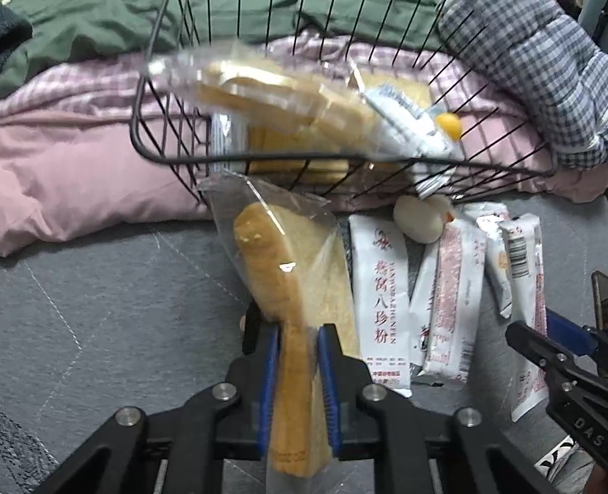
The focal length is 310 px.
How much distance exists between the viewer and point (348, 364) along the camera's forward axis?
0.306 ft

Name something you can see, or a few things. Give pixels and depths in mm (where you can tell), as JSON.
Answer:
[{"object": "bagged bread slice", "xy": [283, 280]}, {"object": "small white plush", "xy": [421, 216], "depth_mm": 232}, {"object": "black wire basket", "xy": [239, 157]}, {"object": "checked pillow", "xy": [538, 61]}, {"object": "green duvet", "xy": [95, 0]}, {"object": "white snack packet", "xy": [405, 117], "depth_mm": 199}]

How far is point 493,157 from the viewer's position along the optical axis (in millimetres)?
295

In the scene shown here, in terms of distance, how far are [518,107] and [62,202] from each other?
0.52 metres

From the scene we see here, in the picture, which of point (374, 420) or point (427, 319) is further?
point (427, 319)

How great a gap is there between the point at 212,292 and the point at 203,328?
3.0 centimetres

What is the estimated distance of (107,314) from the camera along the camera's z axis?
20.9 cm

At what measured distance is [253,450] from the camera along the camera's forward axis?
63 mm

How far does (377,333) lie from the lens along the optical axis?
0.22 meters

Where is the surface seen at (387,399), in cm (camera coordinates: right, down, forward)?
(2.2, 4.0, 7.4)

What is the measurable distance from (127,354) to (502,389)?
330 millimetres

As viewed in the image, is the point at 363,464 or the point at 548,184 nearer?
the point at 363,464

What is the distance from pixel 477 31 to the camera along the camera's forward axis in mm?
263

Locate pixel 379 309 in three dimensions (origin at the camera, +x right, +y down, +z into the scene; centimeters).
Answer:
(5.6, 4.6, 22.4)

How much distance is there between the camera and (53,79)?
219 mm

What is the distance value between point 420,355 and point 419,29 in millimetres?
378

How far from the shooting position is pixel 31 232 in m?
0.20
